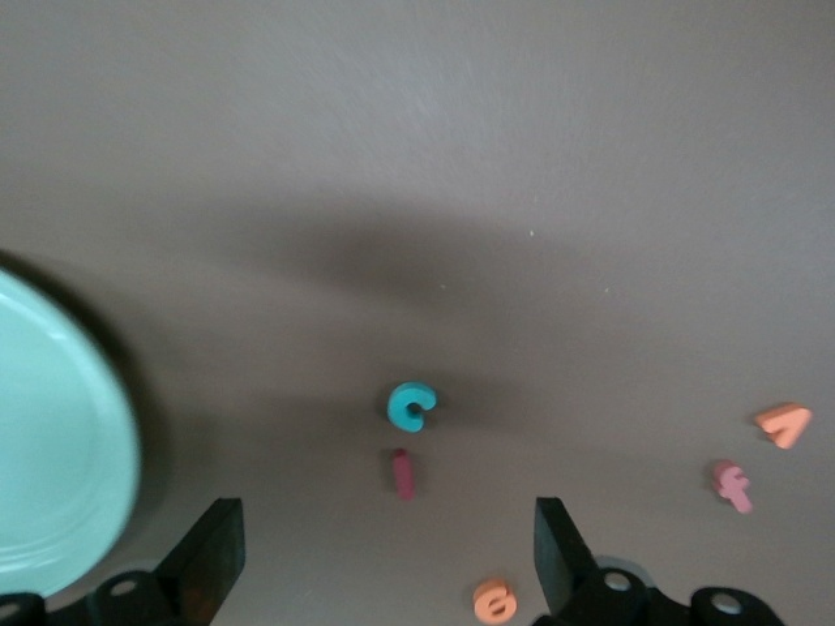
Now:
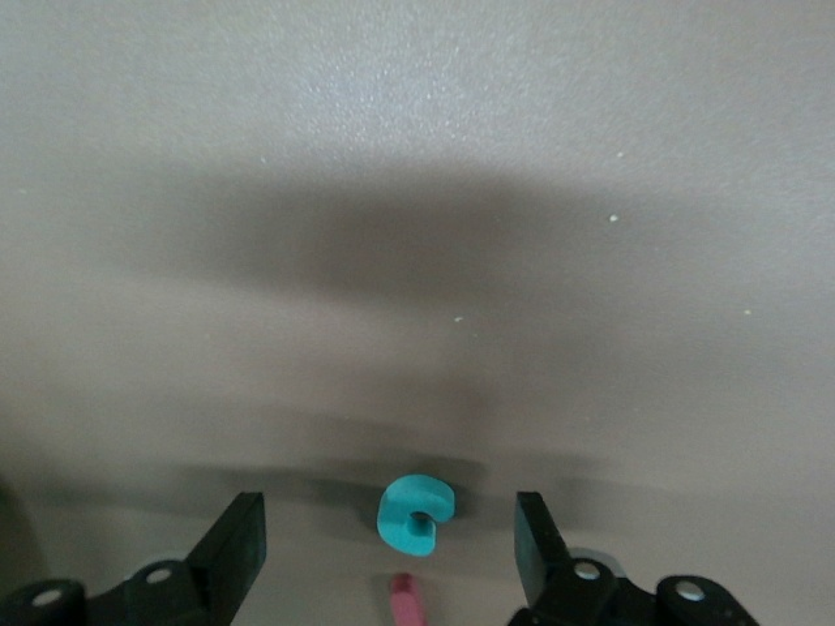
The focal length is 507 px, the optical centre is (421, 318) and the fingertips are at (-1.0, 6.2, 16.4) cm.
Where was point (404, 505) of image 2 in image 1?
[403, 398]
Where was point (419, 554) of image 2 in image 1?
[413, 430]
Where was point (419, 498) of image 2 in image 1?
[413, 394]
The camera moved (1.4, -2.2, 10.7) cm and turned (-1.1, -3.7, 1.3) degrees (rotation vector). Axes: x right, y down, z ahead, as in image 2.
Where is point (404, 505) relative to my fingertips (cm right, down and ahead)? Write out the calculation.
Match in image 1: (403, 398)
Lens distortion: small
With the camera's turn undone = (403, 398) rotated by (1.1, 3.7, -1.3) degrees = (437, 388)
Disparity in y = 388 - 505 = -117 px
Pixels from centre = 388 - 318 = 70 px
Depth = (focal length * move down - pixels from centre * move ahead) / disparity = (507 * (-2.2) - 70 * 10.7) / (-117) = (-1115.4 - 749) / (-117) = -1864.4 / (-117) = 15.9 cm
Right of the camera = (x - centre x) * depth / focal length = (404 - 421) * 15.9 / 507 = -0.5 cm
Down from the camera = (y - centre y) * depth / focal length = (505 - 318) * 15.9 / 507 = 5.9 cm
Offset = (right, down, depth) - fingertips = (-0.5, 5.9, 15.9) - (-1.0, 6.2, 16.4) = (0.5, -0.3, -0.5) cm
If I closed now, would that point be between the fingertips? yes
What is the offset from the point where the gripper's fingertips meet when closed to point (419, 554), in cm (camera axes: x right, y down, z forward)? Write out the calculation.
Match in image 1: (413, 430)
Lens distortion: small
With the camera's turn undone = (413, 430) rotated by (1.1, 3.7, -1.3) degrees = (448, 420)
Disparity in y = 420 - 554 = -134 px
Pixels from centre = 420 - 318 = 102 px
Depth = (focal length * move down - pixels from centre * move ahead) / disparity = (507 * (-2.2) - 102 * 10.7) / (-134) = (-1115.4 - 1091.4) / (-134) = -2206.8 / (-134) = 16.5 cm
Right of the camera = (x - centre x) * depth / focal length = (419 - 421) * 16.5 / 507 = -0.1 cm
Down from the camera = (y - centre y) * depth / focal length = (554 - 318) * 16.5 / 507 = 7.7 cm
Offset = (right, down, depth) - fingertips = (-0.1, 7.7, 16.5) - (-1.0, 6.2, 16.4) = (0.9, 1.5, 0.1) cm
If I closed now, would that point be between the fingertips? maybe
